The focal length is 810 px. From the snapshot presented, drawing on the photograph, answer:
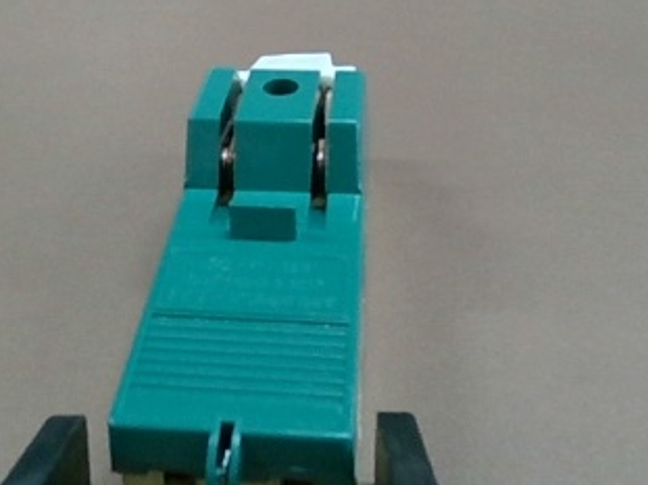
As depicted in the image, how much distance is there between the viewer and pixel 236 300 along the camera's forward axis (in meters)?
0.162

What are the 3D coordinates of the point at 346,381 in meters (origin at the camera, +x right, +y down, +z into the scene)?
(0.004, 0.025, 0.147)

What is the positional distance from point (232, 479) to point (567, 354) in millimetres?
90

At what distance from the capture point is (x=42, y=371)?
186 mm

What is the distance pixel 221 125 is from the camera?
190mm

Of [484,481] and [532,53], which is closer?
[484,481]

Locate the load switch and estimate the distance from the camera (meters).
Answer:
(251, 302), 0.162 meters

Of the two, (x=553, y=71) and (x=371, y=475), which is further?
(x=553, y=71)

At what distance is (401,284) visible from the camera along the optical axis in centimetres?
21.0

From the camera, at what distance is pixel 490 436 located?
0.567 feet

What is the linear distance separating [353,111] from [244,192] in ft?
0.103

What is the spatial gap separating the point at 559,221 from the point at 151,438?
13.8 centimetres

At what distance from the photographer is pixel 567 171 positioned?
0.821ft

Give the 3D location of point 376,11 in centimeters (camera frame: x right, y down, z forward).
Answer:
(2.3, -10.2, 35.0)

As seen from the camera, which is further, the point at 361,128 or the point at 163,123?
the point at 163,123

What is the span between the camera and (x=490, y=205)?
23.8cm

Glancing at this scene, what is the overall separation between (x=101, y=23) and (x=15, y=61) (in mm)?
44

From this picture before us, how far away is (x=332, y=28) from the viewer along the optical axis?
33.8 cm
